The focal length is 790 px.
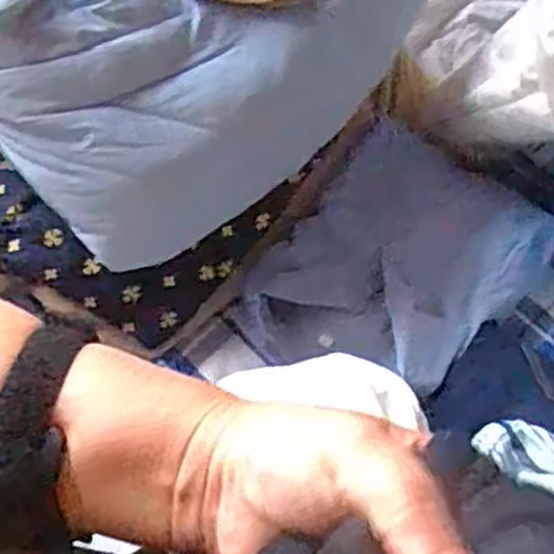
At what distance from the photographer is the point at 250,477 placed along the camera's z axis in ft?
0.859

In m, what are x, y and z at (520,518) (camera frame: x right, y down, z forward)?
(0.066, 0.065, 0.220)

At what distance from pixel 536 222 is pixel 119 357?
62.9 cm

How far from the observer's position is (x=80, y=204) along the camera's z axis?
2.132ft

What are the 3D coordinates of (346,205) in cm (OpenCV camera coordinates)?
(7.4, -7.6, 83.2)

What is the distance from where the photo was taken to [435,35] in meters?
1.010

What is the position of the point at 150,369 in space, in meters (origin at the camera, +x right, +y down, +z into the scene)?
(-0.048, 0.035, 0.304)

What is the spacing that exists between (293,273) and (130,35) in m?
0.288

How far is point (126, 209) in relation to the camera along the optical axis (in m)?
0.660

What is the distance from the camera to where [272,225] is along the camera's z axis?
2.648 ft

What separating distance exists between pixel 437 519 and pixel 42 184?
1.664 feet

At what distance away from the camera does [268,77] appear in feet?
2.208

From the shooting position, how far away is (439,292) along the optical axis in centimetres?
80.0

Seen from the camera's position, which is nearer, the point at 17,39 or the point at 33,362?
the point at 33,362

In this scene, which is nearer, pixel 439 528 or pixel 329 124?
pixel 439 528

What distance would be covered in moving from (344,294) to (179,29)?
30.6 cm

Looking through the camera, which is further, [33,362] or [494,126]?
[494,126]

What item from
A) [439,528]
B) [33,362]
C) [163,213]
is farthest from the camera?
[163,213]

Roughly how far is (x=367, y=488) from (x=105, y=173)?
0.463 m

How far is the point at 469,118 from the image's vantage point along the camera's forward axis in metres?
0.771

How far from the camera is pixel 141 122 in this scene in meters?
0.642

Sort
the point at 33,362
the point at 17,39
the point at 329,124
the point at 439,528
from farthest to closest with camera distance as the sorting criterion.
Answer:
the point at 329,124, the point at 17,39, the point at 33,362, the point at 439,528

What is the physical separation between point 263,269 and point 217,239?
5.5 centimetres
